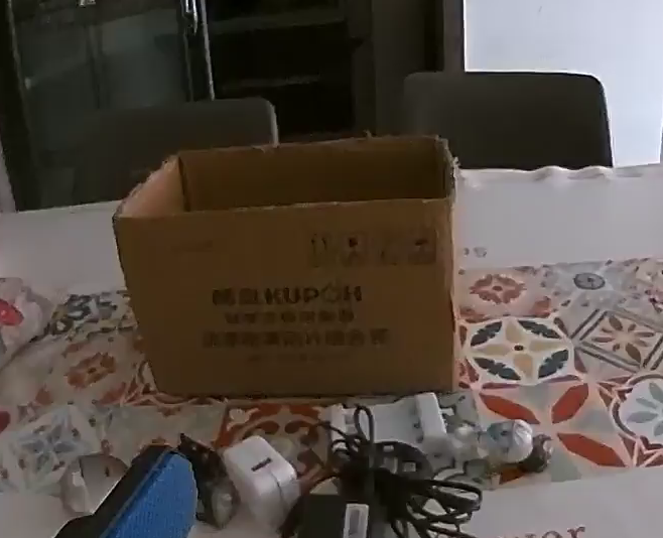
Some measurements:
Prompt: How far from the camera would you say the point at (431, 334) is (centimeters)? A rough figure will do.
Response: 42 cm

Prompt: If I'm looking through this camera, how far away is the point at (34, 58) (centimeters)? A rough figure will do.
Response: 176 cm

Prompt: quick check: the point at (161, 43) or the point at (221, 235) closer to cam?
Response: the point at (221, 235)

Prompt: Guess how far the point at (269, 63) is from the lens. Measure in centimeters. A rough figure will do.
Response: 189 cm

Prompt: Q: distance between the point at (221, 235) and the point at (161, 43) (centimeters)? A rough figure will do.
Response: 154 cm

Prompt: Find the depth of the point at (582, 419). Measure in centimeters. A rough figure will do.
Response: 40 cm

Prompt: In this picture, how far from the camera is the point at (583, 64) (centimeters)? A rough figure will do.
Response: 156 cm

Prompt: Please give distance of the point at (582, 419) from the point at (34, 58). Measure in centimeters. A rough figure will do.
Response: 194 cm

